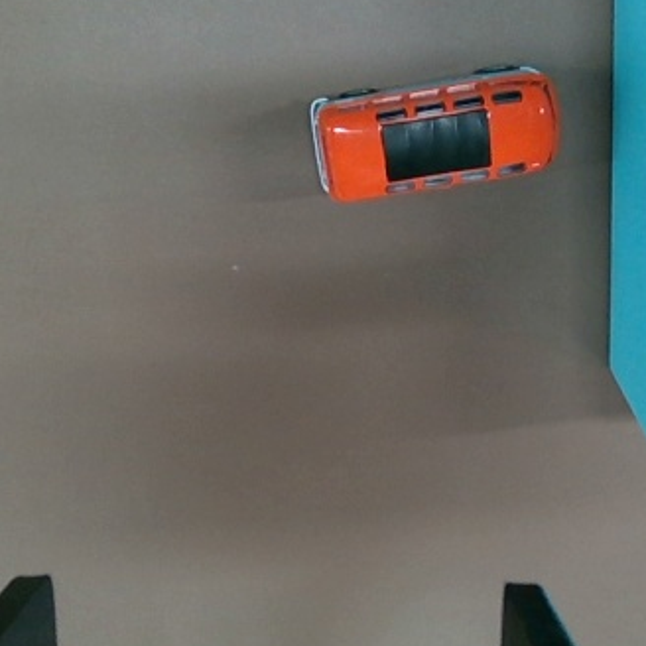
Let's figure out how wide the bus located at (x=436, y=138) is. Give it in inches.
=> About 2.0 in
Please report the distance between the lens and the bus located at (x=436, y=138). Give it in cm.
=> About 35.5 cm
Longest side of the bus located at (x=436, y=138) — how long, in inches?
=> About 4.6 in
